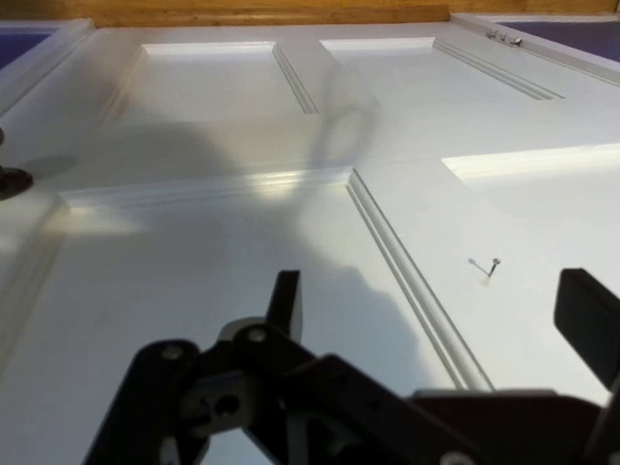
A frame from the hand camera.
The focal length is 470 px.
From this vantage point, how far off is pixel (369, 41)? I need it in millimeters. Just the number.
1101
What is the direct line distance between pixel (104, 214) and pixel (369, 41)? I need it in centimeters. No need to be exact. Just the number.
85
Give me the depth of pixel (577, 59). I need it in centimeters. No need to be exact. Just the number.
85
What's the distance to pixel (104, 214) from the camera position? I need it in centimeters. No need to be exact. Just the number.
45
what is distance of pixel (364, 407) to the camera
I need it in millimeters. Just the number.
83
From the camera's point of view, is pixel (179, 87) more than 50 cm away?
yes
